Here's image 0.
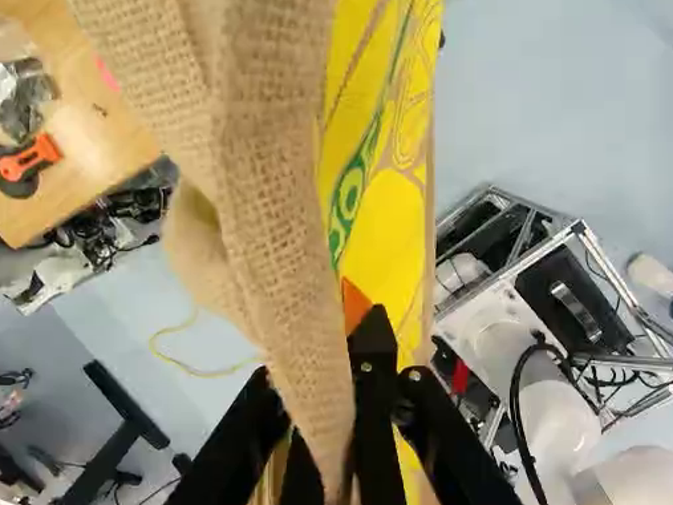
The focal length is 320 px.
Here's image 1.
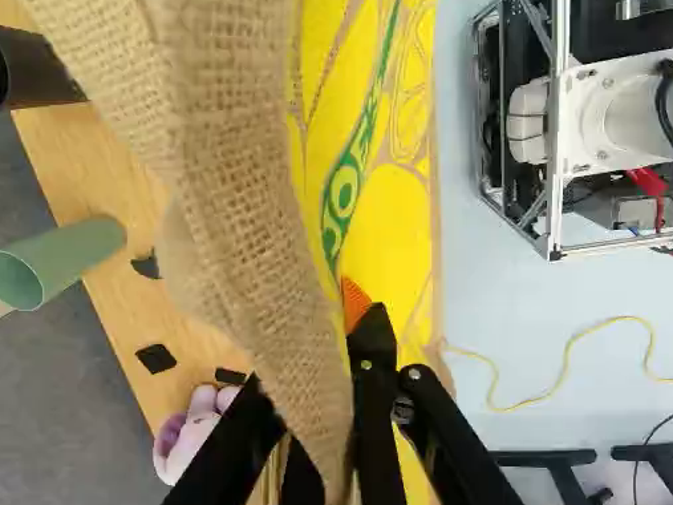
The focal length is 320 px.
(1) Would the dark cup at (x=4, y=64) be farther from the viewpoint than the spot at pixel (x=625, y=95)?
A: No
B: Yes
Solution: A
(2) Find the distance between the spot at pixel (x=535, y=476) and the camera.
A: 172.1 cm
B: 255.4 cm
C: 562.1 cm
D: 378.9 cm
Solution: A
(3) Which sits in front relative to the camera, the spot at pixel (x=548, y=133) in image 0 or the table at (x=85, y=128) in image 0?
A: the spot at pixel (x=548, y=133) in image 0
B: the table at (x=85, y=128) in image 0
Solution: B
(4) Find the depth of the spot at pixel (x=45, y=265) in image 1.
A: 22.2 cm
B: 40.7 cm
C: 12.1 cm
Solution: B
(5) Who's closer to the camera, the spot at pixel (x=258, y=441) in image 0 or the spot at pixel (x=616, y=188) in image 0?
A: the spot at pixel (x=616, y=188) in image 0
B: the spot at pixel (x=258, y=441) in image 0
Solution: B
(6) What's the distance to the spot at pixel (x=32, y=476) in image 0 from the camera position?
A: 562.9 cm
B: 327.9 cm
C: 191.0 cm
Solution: C
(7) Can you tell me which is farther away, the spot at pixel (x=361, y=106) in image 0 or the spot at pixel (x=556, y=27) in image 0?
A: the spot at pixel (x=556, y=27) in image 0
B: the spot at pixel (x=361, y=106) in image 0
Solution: A
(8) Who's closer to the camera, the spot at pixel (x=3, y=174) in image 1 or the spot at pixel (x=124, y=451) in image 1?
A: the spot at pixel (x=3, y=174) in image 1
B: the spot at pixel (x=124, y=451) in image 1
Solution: A
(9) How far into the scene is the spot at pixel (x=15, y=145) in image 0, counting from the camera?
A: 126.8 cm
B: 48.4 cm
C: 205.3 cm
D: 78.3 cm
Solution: B
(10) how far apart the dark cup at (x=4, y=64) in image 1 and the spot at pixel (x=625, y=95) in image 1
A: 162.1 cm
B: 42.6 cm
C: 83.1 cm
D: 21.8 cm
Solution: C
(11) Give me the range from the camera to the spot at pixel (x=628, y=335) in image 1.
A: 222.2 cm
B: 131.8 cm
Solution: B
